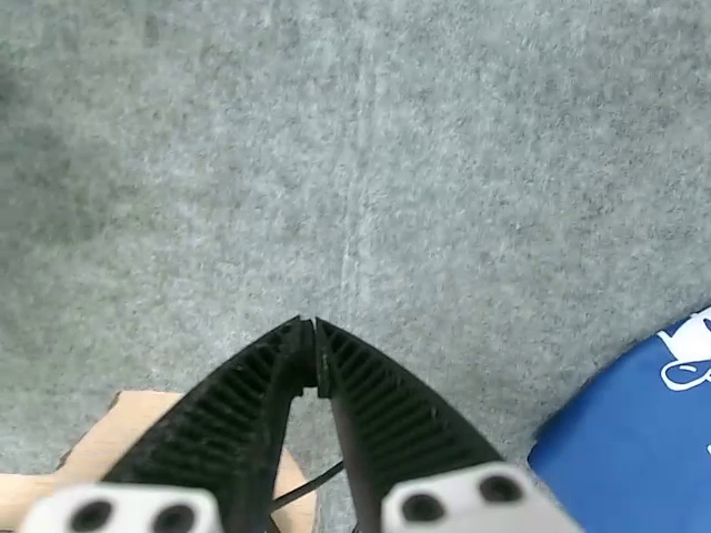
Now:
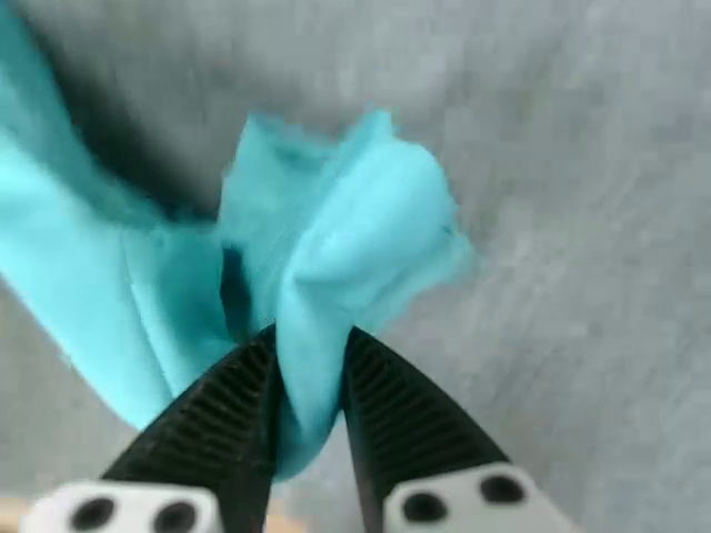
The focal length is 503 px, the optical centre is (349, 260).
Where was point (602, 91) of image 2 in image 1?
out of view
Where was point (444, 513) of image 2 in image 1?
on the gripper
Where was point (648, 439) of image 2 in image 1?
[522, 197]
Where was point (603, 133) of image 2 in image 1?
out of view
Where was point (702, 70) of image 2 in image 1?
out of view
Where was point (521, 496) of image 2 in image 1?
on the gripper
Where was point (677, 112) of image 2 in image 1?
out of view
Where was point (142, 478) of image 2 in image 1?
on the gripper
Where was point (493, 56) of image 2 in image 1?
out of view
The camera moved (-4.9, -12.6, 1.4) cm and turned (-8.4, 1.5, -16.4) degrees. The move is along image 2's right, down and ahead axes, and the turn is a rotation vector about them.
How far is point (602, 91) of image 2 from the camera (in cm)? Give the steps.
In image 1: out of view, so can't triangulate
Depth ≈ 17.1 cm
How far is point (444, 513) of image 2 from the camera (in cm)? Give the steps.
In image 1: it moves with the camera, so can't triangulate
Depth ≈ 7.5 cm
